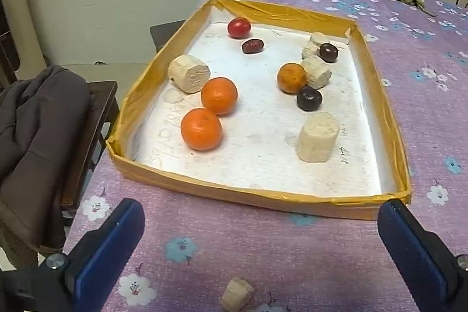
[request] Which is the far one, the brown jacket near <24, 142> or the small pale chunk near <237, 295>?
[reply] The brown jacket.
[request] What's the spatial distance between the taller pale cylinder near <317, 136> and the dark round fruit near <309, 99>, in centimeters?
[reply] 6.8 centimeters.
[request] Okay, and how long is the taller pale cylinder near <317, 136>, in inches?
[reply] 1.8 inches.
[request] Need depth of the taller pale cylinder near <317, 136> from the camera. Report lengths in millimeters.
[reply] 220 millimeters.
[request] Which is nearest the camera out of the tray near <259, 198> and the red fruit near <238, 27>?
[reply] The tray.
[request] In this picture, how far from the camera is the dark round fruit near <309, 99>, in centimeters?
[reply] 28.0 centimeters.
